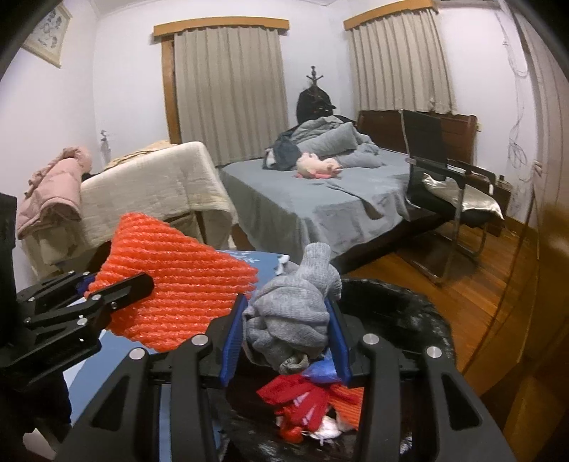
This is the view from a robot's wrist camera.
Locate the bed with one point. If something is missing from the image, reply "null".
(320,203)

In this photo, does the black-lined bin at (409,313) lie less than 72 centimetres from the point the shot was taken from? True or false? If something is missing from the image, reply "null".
True

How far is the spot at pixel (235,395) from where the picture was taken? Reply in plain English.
It's 22.3 centimetres away.

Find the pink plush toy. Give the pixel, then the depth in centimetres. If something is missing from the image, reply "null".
(318,166), 125.4 centimetres

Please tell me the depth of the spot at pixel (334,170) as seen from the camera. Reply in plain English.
It's about 122.9 centimetres away.

